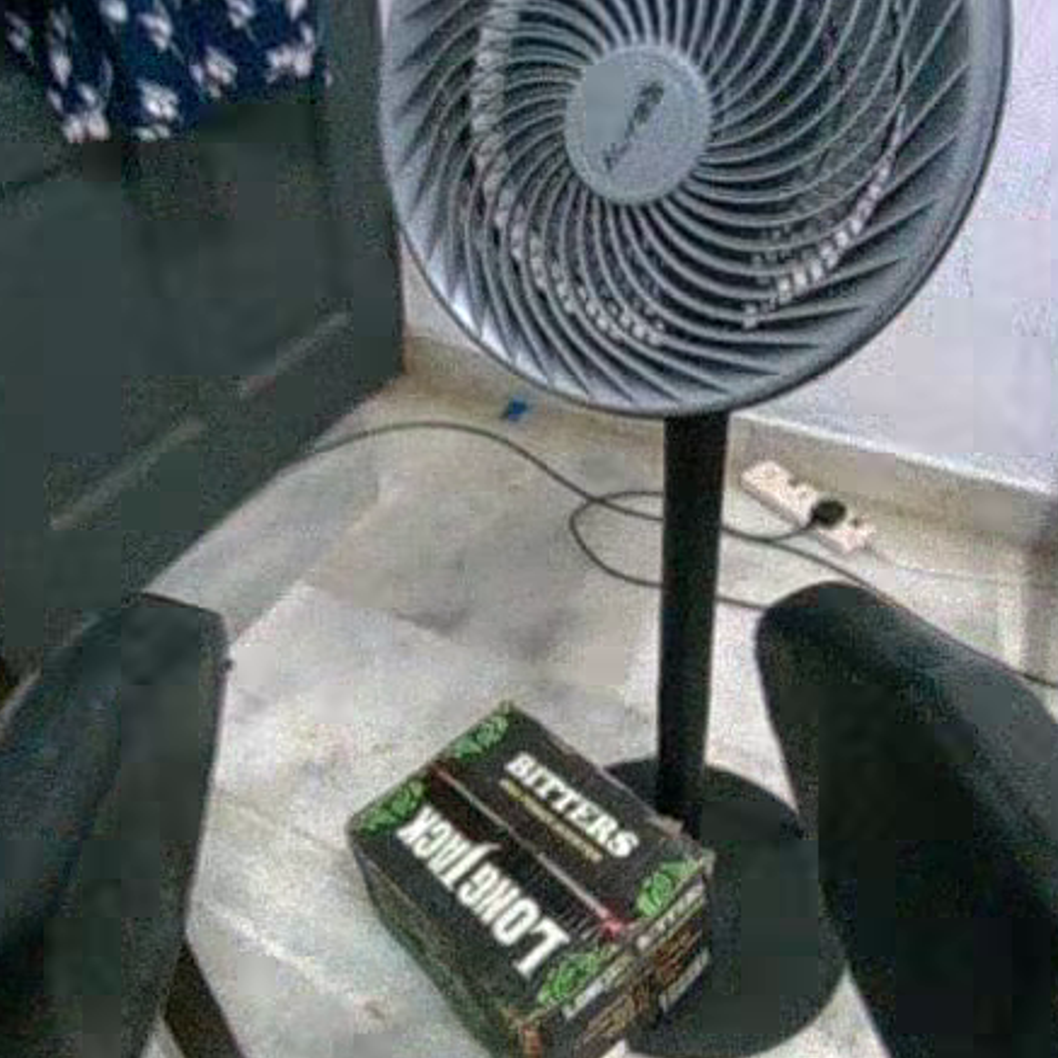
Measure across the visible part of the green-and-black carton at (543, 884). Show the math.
Actual size ~ 26.0 cm
Edges: (439, 755), (655, 1023)
Apparent size = sqrt((655 - 439)**2 + (1023 - 755)**2) = 344 px
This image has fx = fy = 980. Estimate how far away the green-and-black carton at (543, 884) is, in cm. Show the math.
Depth = focal length * actual size / apparent size = 980 * 26.0 / 344 = 74.1 cm
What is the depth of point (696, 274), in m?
0.429
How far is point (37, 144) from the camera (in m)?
0.908
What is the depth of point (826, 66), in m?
0.379
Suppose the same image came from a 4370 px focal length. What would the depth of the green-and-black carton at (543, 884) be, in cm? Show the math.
Depth = focal length * actual size / apparent size = 4370 * 26.0 / 344 = 330.3 cm
